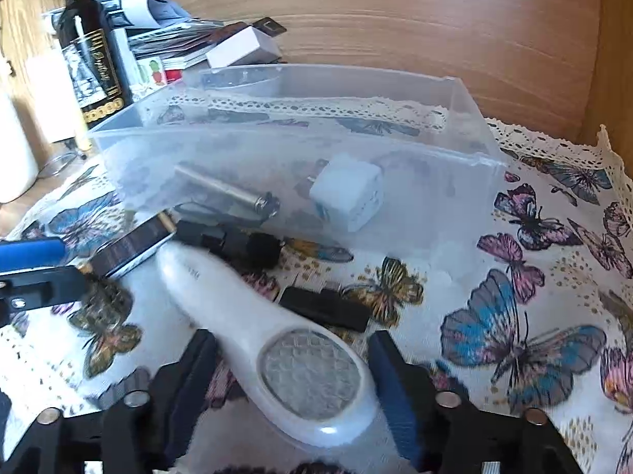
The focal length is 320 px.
1. What width must the gripper clear to close on the white plug-like block at (348, 192)?
(A) 8.8 centimetres
(B) 5.5 centimetres
(C) 2.2 centimetres
(D) 3.5 centimetres
D
2. How far into the scene is the white plug-like block at (348, 192), counting from the camera?
(A) 15.2 centimetres
(B) 25.7 centimetres
A
